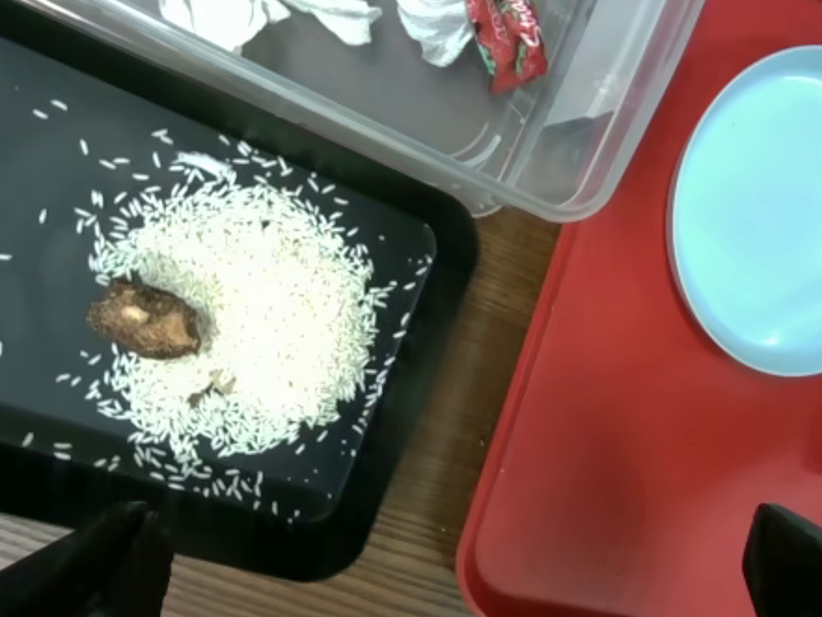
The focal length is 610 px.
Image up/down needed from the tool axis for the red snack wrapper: up
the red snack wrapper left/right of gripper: right
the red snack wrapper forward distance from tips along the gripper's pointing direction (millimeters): 222
